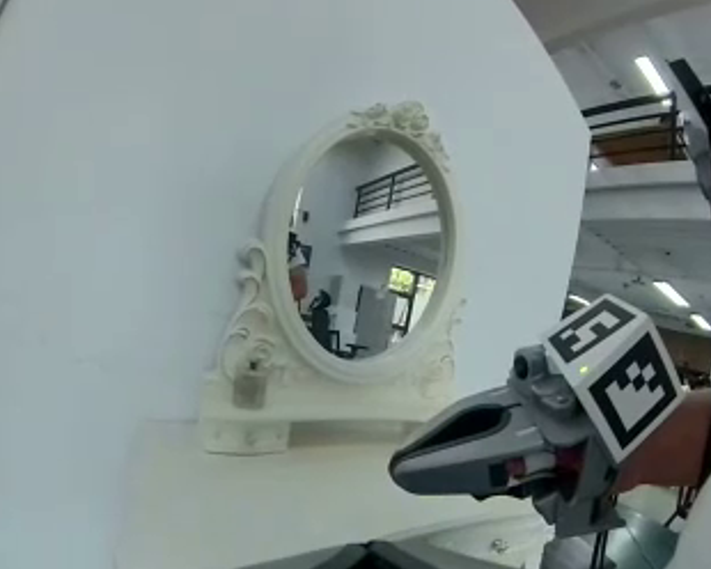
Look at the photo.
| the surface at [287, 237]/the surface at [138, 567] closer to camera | The surface at [138, 567]. |
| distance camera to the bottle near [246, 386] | 78.4cm. |
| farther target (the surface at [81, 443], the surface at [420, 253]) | The surface at [420, 253]. |
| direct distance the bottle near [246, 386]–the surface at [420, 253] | 67.8cm. |
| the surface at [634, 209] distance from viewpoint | 340.7cm. |
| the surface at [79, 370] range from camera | 70.2cm. |
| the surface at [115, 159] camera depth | 74.6cm. |
